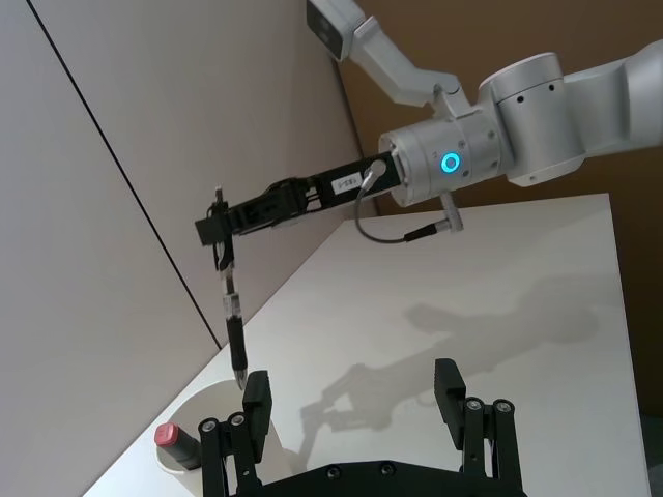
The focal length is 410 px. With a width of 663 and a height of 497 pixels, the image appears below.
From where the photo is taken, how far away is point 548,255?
0.610 metres

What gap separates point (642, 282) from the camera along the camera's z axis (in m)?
0.778

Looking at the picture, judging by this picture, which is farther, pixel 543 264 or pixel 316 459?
pixel 543 264

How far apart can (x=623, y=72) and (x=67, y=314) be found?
548 mm

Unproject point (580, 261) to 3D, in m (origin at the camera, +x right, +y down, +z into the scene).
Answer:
(0.351, 0.027, 0.575)

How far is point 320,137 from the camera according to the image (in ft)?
2.780

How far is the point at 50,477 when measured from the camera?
408 mm

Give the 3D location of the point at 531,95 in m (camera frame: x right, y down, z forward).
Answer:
(0.146, -0.108, 0.298)

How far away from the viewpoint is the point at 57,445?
415 mm

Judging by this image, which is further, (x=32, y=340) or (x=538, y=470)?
(x=32, y=340)

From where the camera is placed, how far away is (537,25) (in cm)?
65.7

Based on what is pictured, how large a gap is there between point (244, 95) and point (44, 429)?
0.522 meters

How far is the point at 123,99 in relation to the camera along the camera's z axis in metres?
0.494

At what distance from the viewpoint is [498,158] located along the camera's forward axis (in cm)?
30.7

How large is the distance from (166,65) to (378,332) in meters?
0.454

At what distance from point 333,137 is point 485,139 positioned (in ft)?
2.036

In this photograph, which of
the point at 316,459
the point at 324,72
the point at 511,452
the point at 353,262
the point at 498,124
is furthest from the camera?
the point at 324,72

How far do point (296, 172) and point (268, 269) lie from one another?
19.8 centimetres

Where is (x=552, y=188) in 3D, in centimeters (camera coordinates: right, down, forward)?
(42.2, -10.3, 77.9)

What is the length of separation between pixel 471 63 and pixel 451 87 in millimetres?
496

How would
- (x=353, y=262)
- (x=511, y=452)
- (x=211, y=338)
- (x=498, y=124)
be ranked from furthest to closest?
(x=353, y=262) → (x=211, y=338) → (x=498, y=124) → (x=511, y=452)

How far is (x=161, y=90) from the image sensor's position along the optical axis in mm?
537

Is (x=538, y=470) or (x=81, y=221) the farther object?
(x=81, y=221)
